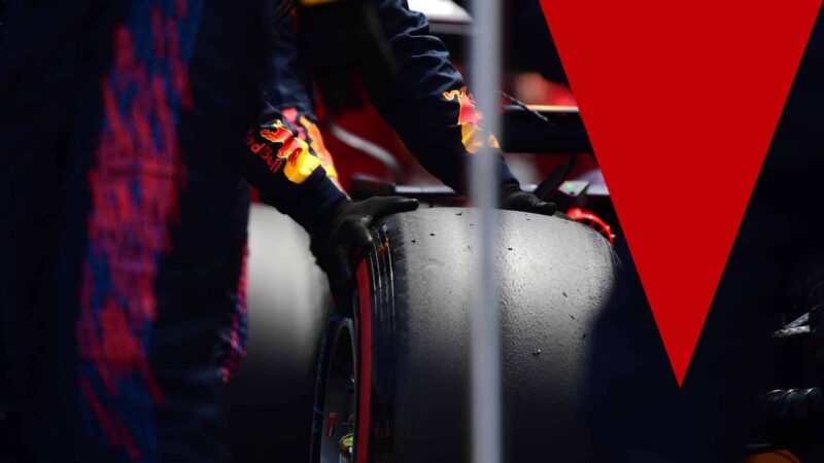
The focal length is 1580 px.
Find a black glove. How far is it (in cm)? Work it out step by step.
Position in the image: (351, 239)
Endpoints: (329, 283), (379, 197)
Size in pixels = √((379 - 329)² + (283 - 197)²) = 99 px
Real size ≈ 14.0 cm
Distance from the camera = focal length · real size / size in pixels = 1580 · 14.0 / 99 = 223.4 cm
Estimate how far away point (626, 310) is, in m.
1.953
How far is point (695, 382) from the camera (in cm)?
195.0
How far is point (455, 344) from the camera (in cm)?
193.5
